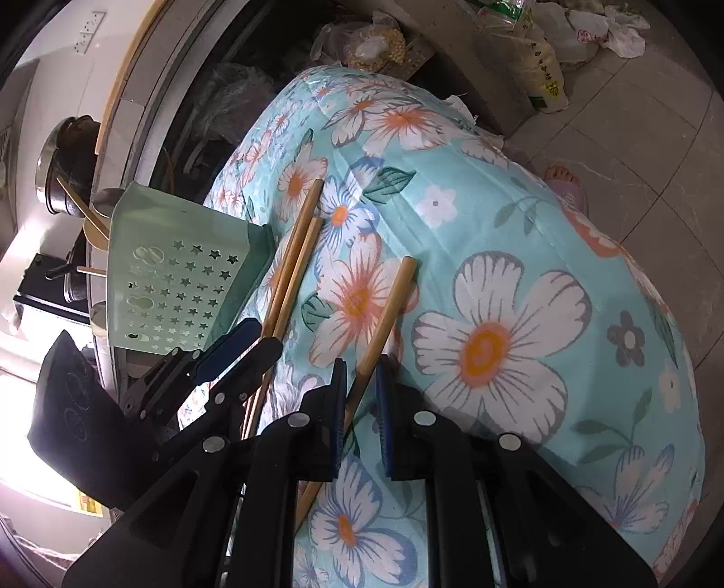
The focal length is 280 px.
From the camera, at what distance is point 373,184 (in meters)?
0.13

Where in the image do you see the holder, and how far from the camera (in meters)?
[181,290], 0.215 meters

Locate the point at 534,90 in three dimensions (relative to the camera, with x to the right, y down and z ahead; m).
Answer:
(0.444, -0.527, 0.443)

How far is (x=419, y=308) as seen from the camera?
107 millimetres

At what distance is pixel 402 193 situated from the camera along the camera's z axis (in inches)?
4.64

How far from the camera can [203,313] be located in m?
0.25

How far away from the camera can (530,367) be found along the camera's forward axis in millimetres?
71

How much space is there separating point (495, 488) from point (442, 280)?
0.07 meters

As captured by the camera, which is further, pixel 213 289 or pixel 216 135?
pixel 216 135

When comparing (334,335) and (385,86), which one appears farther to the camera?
(385,86)

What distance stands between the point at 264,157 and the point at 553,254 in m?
0.30

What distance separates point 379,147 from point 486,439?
0.484 ft

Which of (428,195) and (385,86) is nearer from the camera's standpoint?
(428,195)

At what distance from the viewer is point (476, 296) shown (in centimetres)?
9.1

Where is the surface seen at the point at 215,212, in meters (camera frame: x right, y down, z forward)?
(-0.128, -0.077, 0.218)

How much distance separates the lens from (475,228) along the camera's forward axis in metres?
0.09

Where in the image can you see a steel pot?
[49, 162]

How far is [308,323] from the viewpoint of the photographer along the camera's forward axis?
16.0cm

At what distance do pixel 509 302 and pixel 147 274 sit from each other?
0.25 metres

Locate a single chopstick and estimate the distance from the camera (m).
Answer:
(389, 312), 0.114 m
